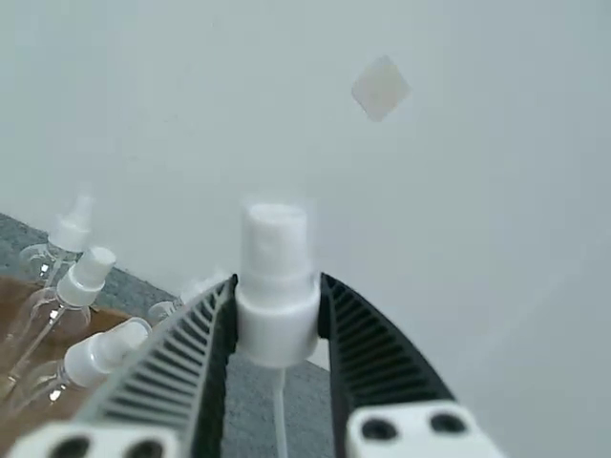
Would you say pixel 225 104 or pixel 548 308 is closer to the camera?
pixel 225 104

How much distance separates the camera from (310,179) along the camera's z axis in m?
0.523

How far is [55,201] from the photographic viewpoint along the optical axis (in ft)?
1.532

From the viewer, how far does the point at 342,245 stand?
581 mm

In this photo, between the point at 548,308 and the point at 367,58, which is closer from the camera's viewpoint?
the point at 367,58

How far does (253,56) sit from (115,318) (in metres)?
0.285

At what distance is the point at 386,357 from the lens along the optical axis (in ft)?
0.311

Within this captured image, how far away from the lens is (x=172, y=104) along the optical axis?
17.45 inches

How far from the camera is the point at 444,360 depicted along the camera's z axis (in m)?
0.727

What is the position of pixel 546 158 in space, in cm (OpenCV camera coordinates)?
(32.8, -10.1, 58.6)

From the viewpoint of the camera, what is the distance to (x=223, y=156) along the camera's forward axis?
480 millimetres

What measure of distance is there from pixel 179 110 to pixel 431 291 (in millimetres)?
439

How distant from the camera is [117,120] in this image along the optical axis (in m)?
0.440

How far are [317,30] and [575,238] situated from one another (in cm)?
49.7

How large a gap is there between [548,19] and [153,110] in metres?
0.461

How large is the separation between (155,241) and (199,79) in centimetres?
19.5

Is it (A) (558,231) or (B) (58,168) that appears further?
(A) (558,231)

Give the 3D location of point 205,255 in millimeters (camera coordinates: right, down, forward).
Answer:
(-121, 27, 533)

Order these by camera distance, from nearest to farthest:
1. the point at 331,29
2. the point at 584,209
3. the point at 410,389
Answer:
the point at 410,389
the point at 331,29
the point at 584,209

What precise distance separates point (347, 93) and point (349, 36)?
0.192 feet

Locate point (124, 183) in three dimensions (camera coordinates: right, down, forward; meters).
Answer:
(-0.196, -0.055, 0.473)

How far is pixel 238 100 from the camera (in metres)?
0.458

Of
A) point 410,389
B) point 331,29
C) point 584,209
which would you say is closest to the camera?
point 410,389
